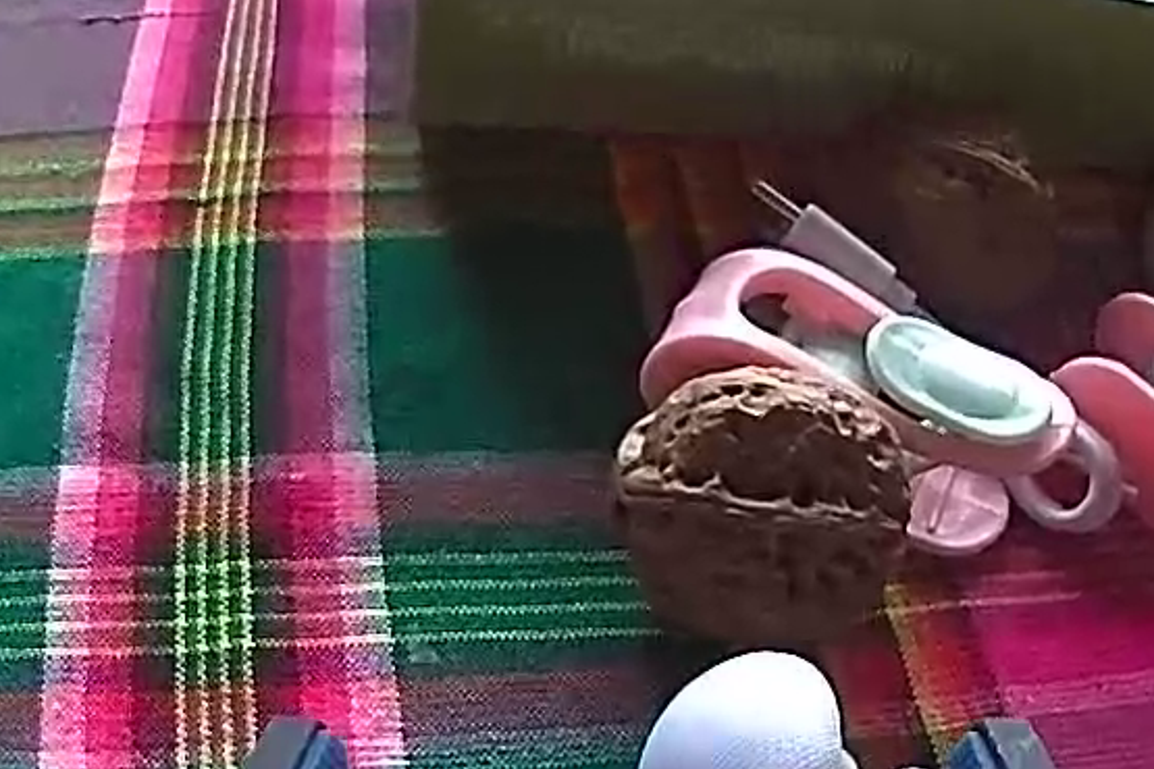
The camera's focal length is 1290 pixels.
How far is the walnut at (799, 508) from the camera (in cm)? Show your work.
Physical span ≈ 3.1 cm
Opposite edges: (614, 508), (909, 508)
Apparent span = 909 − 614 = 295 px
Distance = focal length × physical span ÷ apparent span = 1290 × 3.1 ÷ 295 = 13.6 cm
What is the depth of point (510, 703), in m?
0.135
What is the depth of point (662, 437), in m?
0.132
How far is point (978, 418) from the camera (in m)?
0.140
